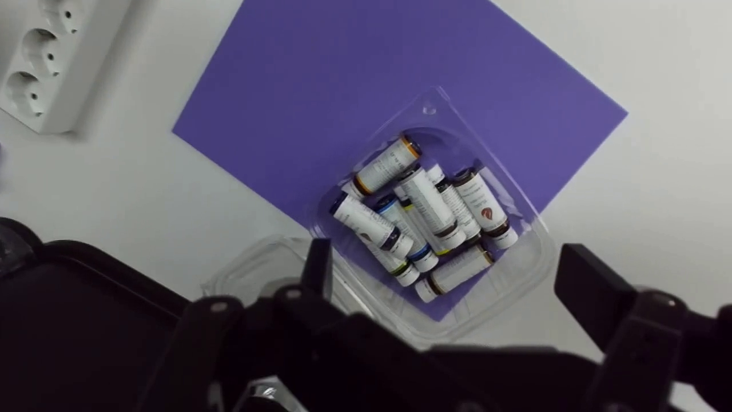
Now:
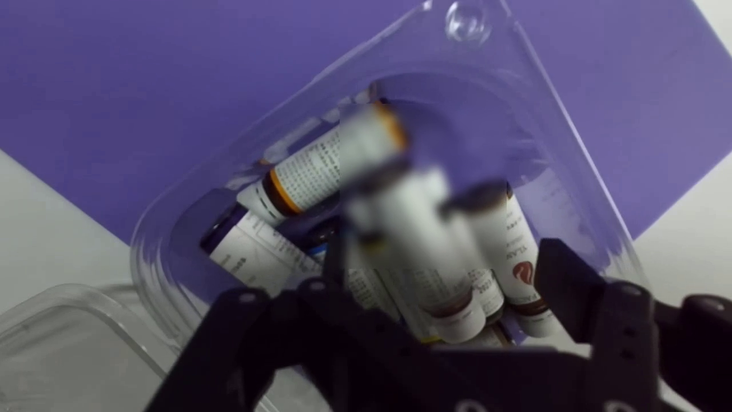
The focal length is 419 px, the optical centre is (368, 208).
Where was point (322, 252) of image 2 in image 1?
[384, 211]
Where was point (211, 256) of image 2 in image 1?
[334, 215]
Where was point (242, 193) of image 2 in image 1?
[344, 186]
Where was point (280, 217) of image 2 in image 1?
[362, 196]
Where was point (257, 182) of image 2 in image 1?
[350, 181]
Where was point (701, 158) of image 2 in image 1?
[590, 142]
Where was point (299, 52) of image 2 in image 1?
[364, 116]
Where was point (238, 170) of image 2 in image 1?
[342, 176]
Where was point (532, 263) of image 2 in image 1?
[491, 208]
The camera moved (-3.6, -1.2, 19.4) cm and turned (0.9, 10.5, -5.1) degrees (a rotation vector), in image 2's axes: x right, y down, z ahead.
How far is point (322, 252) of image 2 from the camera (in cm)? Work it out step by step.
Match in image 1: (384, 211)
Lens distortion: small
Without the rotation = (384, 211) rotated by (-0.9, -10.5, 5.1) degrees = (306, 216)
Parallax in y = 216 - 252 = -36 px
Pixels from centre = 216 - 208 = 8 px
Depth = (focal length * move down - pixels from centre * move ahead) / parallax = (419 * (-1.2) - 8 * 19.4) / (-36) = (-502.8 - 155.2) / (-36) = -658 / (-36) = 18.3 cm
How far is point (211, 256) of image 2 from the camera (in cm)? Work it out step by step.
Match in image 1: (334, 215)
Lens distortion: small
Without the rotation = (334, 215) rotated by (-0.9, -10.5, 5.1) degrees = (254, 215)
Parallax in x = 254 - 211 = 43 px
Pixels from centre = 254 - 368 = -114 px
Depth = (focal length * move right - pixels from centre * move ahead) / parallax = (419 * (-3.6) - (-114) * 19.4) / 43 = (-1508.4 - (-2211.6)) / 43 = 703.2 / 43 = 16.4 cm
